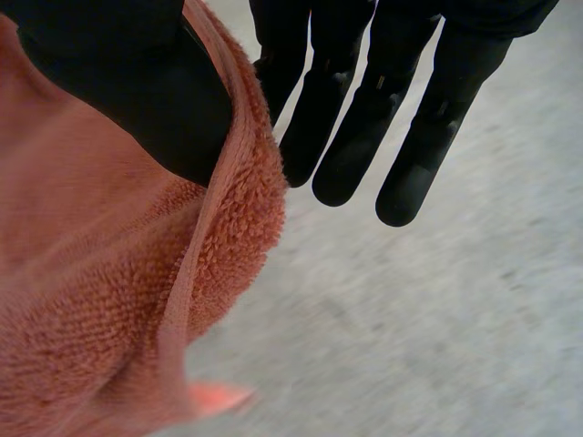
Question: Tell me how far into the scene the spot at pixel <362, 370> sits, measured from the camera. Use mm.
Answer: 552 millimeters

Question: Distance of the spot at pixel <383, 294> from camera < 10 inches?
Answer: Nope

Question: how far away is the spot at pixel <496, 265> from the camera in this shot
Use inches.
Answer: 25.3 inches

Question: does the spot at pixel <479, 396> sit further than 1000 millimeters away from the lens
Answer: Nope

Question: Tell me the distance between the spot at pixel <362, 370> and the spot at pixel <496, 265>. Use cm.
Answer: 31.3 centimeters

